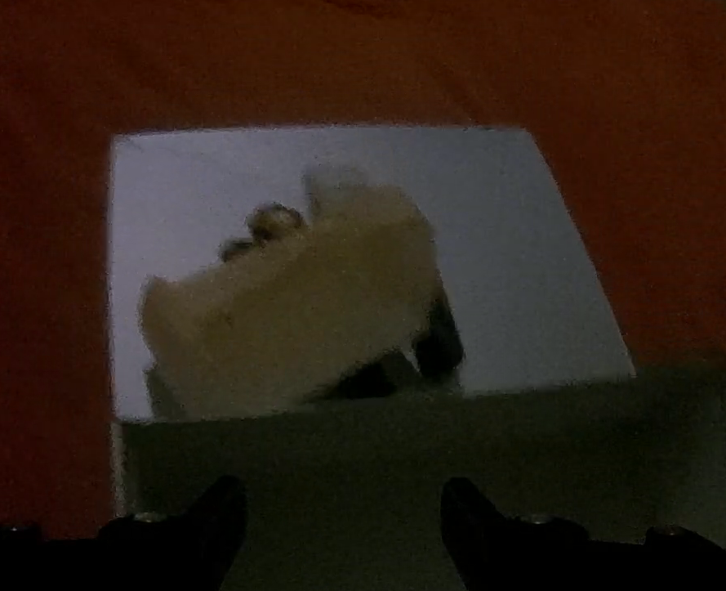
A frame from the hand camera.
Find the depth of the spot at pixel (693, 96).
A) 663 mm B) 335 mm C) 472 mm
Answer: A)
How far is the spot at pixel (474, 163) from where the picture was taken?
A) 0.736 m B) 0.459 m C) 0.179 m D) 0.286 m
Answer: B)
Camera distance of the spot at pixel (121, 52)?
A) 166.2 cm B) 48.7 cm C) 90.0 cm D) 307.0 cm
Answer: B)
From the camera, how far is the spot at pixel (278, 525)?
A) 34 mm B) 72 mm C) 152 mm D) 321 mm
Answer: D)
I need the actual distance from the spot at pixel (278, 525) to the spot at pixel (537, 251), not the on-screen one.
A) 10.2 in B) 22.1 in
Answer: A)
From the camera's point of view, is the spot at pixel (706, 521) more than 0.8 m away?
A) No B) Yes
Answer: A)
